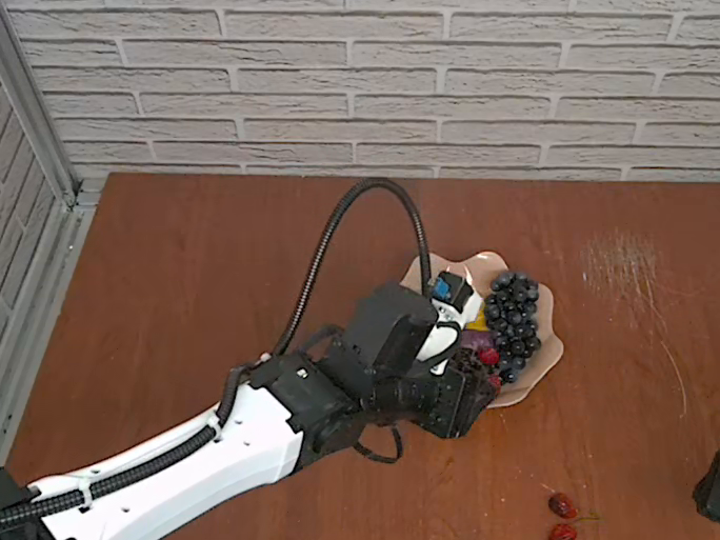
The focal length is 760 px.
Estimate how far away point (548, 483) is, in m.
0.929
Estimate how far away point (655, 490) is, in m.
0.930
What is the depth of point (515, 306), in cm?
99.1
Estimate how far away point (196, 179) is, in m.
1.258
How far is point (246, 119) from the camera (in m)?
1.187
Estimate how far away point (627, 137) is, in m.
1.222
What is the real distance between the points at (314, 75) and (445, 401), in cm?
61.1
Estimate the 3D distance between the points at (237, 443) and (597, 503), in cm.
55.0
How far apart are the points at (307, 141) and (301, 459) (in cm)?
72.0
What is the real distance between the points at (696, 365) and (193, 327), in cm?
69.5
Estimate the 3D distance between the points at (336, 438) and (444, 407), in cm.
15.2
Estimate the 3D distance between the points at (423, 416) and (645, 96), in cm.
68.4
